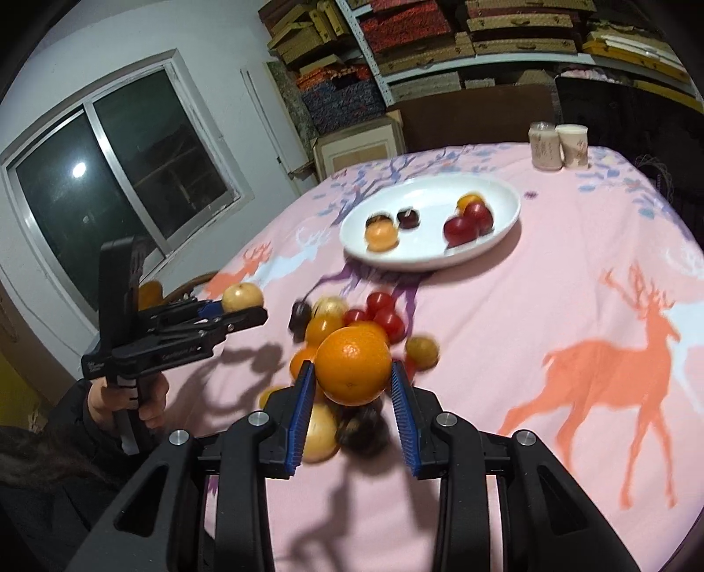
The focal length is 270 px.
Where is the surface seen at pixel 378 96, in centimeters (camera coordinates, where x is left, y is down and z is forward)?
(-14.5, -120.3, 126.3)

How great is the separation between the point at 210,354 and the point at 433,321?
196 mm

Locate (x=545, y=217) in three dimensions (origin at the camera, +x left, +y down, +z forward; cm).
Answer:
(-26.5, -11.5, 29.3)

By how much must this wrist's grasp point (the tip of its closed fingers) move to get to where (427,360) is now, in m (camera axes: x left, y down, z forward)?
(-0.057, 0.011, 0.077)

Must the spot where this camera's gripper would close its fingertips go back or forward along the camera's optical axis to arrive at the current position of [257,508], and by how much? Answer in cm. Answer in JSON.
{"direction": "back", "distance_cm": 8.8}

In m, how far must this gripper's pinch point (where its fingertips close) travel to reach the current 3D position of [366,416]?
0.069

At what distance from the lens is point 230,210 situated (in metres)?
1.380

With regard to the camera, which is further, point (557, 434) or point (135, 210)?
point (135, 210)

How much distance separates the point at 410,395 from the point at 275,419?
4.5 cm

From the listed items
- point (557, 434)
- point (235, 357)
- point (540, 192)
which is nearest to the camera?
point (557, 434)

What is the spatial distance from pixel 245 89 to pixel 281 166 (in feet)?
1.960

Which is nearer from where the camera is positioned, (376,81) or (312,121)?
(376,81)

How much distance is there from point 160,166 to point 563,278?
5.520 ft

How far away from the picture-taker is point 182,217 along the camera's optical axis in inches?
48.48

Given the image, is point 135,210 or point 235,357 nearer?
point 235,357

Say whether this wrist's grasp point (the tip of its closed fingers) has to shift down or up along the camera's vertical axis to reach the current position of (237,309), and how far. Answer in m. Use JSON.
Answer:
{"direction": "up", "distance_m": 0.028}

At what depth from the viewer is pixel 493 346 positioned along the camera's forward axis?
20.1cm

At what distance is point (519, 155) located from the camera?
46.8 cm

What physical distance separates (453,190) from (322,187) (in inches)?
17.34

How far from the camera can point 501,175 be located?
1.395ft

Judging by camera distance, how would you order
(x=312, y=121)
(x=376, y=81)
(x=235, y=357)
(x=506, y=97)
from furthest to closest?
1. (x=312, y=121)
2. (x=376, y=81)
3. (x=506, y=97)
4. (x=235, y=357)

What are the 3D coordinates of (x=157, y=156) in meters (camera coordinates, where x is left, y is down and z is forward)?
(1.071, -0.781, 1.029)

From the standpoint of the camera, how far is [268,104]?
1.323m

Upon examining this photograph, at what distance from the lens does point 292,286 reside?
39.3 centimetres

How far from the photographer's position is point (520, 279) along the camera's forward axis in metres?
0.240

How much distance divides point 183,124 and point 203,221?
62.2 cm

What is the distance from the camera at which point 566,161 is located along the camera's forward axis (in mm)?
364
